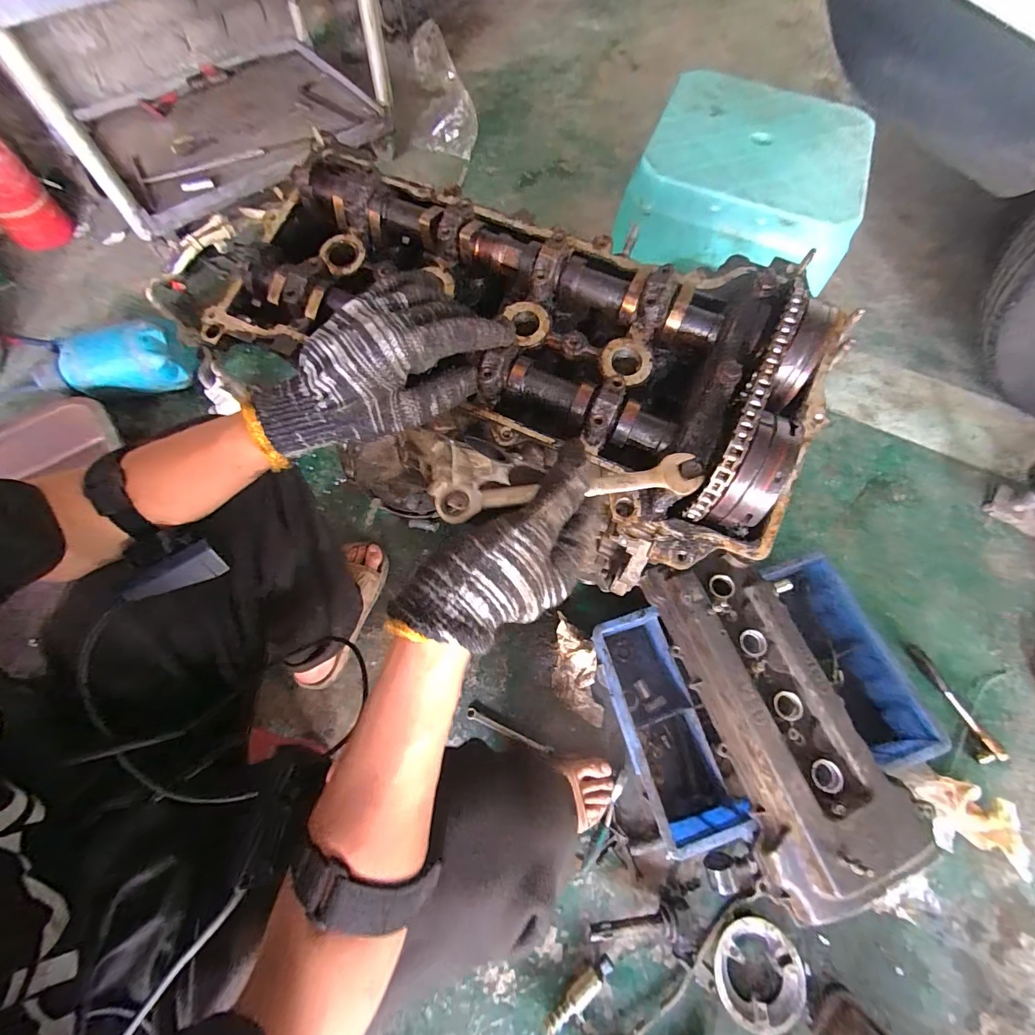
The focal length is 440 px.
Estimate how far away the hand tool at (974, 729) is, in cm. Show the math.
Edge pixels: (903, 643), (1002, 762)
Real size parallel to the image plane ≈ 25.9 cm
Apparent size = √((1002 - 903)² + (762 - 643)²) = 155 px
Distance from the camera = focal length · real size / apparent size = 440 · 25.9 / 155 = 73.5 cm
